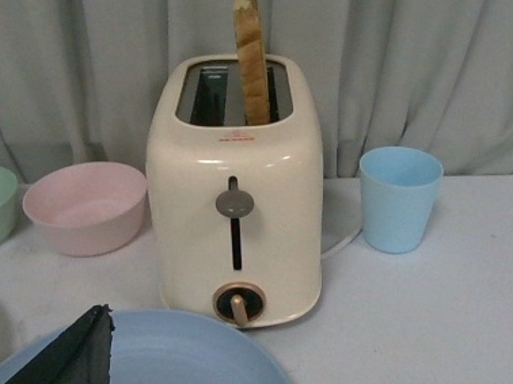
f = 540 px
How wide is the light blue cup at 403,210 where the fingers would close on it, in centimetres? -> I'd estimate 6.4 centimetres.
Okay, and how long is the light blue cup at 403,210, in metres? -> I'd put the light blue cup at 403,210 at 0.103 metres.
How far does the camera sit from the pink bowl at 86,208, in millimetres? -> The camera is 582 millimetres from the pink bowl at 86,208.
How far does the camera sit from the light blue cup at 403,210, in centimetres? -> It's roughly 48.7 centimetres from the lens.
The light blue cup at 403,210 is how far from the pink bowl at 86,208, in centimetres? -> The distance is about 33.2 centimetres.
